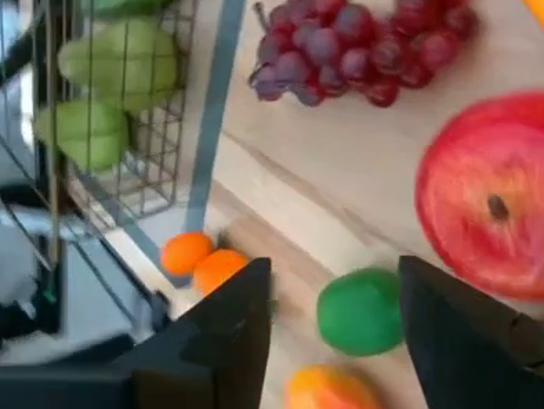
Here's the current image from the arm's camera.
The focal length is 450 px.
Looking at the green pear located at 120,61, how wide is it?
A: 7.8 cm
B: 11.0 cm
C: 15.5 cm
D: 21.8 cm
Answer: A: 7.8 cm
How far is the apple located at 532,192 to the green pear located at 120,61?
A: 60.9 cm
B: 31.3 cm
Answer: B: 31.3 cm
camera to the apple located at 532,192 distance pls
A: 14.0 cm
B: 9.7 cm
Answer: A: 14.0 cm
